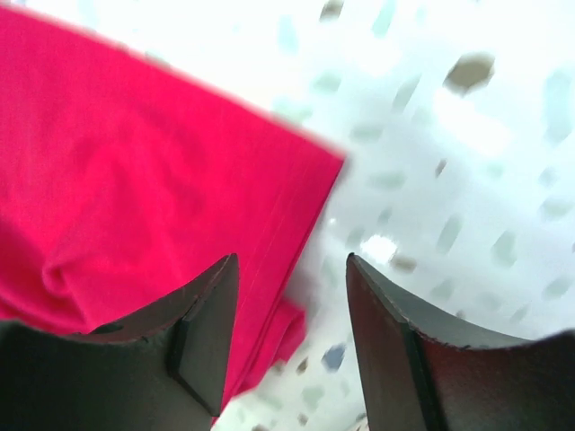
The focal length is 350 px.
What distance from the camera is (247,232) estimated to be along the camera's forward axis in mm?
201

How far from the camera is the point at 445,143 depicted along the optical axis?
0.164 metres

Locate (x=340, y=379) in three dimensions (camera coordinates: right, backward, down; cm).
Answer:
(2.9, -22.6, 10.2)

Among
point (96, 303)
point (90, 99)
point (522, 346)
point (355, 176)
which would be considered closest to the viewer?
point (522, 346)

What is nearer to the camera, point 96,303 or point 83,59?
point 83,59

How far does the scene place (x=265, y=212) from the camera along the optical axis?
0.645ft

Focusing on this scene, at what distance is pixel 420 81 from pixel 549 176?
0.072m

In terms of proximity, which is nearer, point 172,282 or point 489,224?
point 489,224

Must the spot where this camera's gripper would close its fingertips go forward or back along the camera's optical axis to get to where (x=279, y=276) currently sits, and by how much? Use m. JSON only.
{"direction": "forward", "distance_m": 0.050}

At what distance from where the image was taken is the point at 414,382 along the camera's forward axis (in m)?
0.066

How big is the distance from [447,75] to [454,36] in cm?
1.6

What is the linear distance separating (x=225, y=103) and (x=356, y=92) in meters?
0.068

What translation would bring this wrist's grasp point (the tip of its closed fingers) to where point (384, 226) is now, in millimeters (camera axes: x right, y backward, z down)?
(49, -36, -15)

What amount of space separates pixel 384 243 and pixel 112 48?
181 millimetres

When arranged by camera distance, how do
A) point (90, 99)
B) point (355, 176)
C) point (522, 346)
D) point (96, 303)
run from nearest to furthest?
point (522, 346) → point (355, 176) → point (90, 99) → point (96, 303)

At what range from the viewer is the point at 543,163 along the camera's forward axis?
6.16 inches

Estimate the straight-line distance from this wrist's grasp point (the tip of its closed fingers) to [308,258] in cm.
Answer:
5.4

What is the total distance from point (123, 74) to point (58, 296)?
0.517ft

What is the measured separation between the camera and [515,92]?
0.150 m

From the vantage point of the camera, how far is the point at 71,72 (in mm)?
198

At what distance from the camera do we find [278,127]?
182mm

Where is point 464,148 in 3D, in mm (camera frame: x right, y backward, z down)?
(78, -163, -34)

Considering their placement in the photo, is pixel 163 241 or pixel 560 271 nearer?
pixel 560 271

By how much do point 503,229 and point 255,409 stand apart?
0.670 feet

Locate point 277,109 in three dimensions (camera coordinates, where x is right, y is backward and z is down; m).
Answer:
(-0.009, -0.179, -0.056)

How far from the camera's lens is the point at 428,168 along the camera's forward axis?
17.0 cm

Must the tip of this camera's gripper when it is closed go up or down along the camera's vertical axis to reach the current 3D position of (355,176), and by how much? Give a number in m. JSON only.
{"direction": "up", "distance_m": 0.041}
